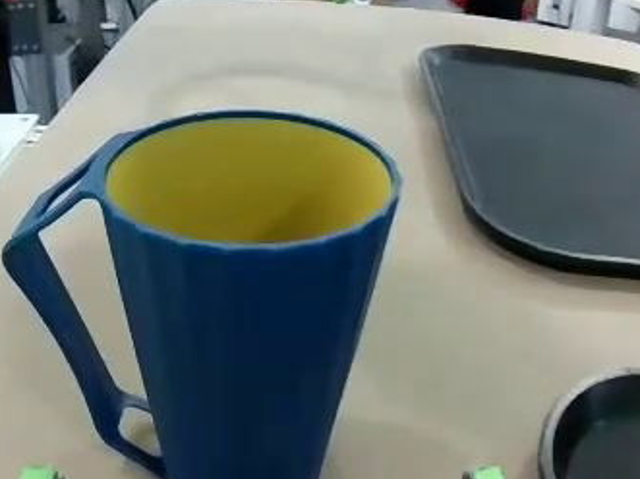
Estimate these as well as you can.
Along the viewing direction, how far away is the mug located at <250, 309> (cm)? Round it. Number only.
16
Which of pixel <596, 445> and pixel <378, 294> is at the greater distance from the camera?
pixel <378, 294>
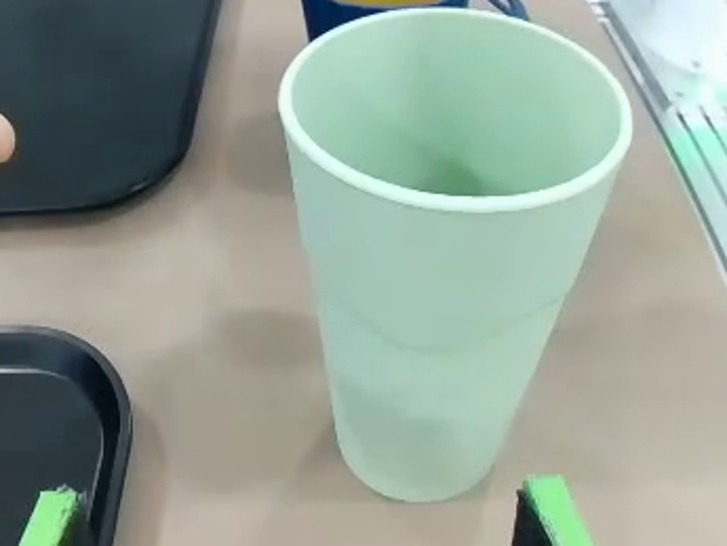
Along the viewing direction, how far away is the tumbler located at <452, 249> (cm)? Round it. Number only.
16
Which of pixel <36, 9> and pixel <133, 372> is at the greater distance from the camera?
pixel <36, 9>
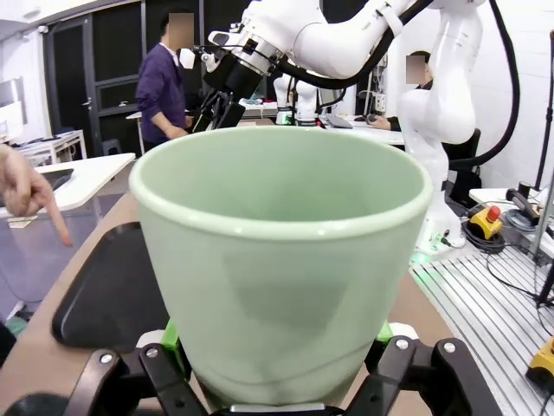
Along the viewing direction, how far away is pixel <58, 25> (cm)? Round it. Number only.
334
Which of pixel <538, 228> and pixel <454, 77> is at the greater distance from the camera?
pixel <538, 228>
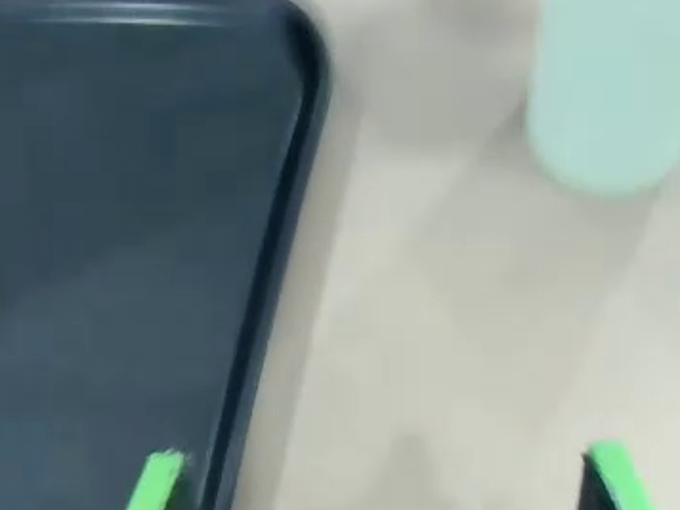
Along the viewing direction, how far away is pixel <327, 497> (cm)? Round it. Number only.
24
